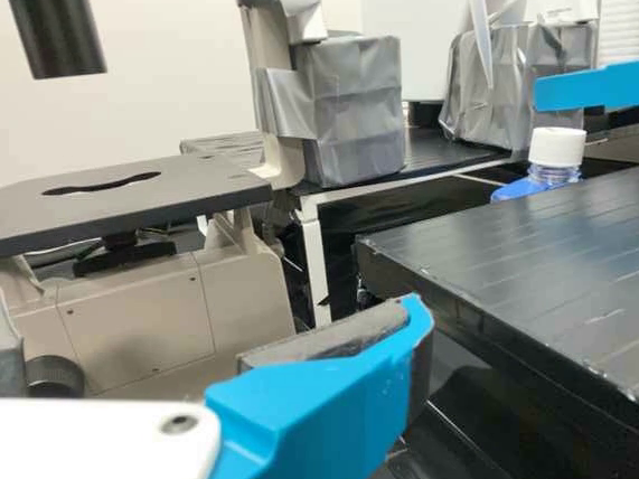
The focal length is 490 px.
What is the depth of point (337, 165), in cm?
39.7
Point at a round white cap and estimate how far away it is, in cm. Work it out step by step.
Pixel: (555, 147)
Edges: (555, 166), (559, 128)
Span in pixels = √((559 − 555)² + (166 − 128)²) = 38 px
Real span ≈ 3.0 cm
Depth = focal length × real span ÷ span in pixels = 490 × 3.0 ÷ 38 = 38.7 cm
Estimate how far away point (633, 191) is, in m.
0.331
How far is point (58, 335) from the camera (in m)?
0.329
